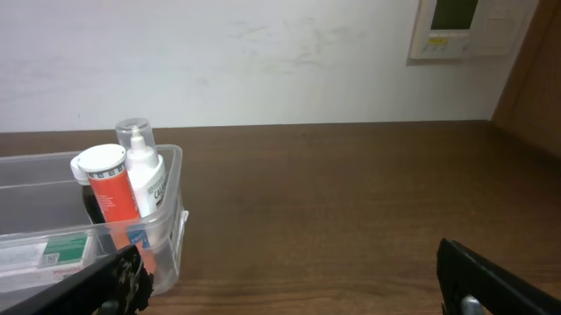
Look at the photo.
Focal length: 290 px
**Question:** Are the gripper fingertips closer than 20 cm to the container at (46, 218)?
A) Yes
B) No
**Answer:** B

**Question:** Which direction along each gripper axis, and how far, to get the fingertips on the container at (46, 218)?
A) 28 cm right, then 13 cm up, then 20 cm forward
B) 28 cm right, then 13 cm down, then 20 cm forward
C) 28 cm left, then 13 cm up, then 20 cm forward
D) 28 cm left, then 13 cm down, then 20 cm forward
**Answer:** D

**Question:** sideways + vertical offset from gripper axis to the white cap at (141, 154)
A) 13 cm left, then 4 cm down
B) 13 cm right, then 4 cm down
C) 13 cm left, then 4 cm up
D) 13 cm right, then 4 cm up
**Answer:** A

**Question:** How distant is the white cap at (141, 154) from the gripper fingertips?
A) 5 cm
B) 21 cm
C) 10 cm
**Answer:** B

